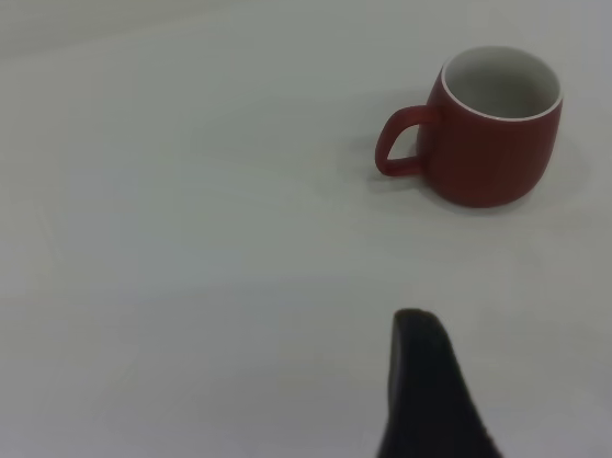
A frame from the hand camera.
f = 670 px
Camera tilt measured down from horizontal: 52 degrees
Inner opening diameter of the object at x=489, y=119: 7.6 centimetres
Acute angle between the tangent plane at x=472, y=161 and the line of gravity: 0 degrees
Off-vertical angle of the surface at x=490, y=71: 7 degrees
